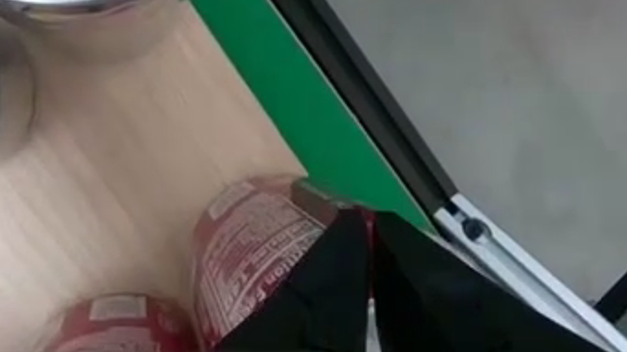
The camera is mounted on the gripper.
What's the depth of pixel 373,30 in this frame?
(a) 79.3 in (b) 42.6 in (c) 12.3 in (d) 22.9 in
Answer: b
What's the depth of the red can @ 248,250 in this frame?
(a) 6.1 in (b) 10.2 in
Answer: a
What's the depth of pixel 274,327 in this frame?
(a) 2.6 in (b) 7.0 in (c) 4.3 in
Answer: a
